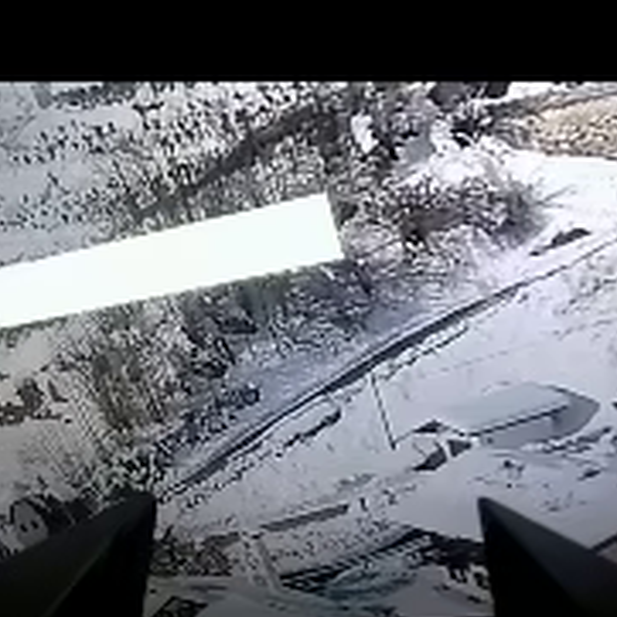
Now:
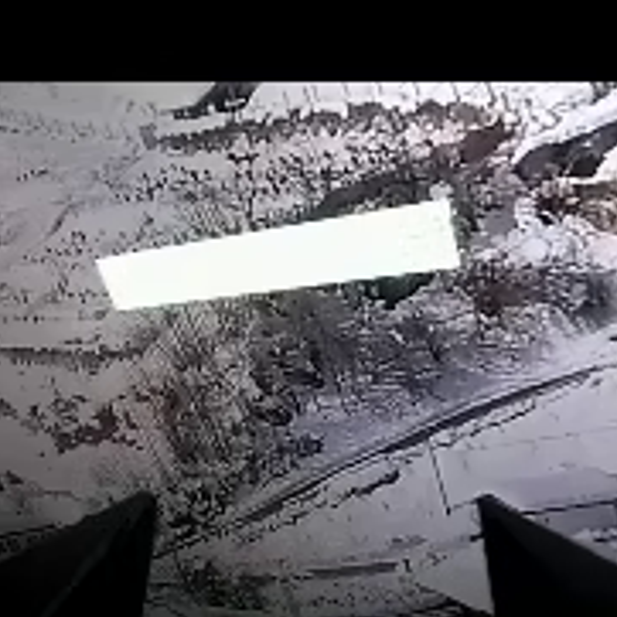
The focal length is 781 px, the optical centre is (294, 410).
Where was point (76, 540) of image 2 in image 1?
on the gripper
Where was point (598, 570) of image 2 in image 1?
on the gripper
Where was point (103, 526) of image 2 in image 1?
on the gripper
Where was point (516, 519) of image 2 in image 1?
on the gripper
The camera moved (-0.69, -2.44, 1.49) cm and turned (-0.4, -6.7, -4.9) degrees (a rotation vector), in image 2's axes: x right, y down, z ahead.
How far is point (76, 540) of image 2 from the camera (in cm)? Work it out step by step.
Match in image 1: it moves with the camera, so can't triangulate
Depth by eye ≈ 13.7 cm
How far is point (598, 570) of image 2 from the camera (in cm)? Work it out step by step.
Match in image 1: it moves with the camera, so can't triangulate
Depth by eye ≈ 12.8 cm
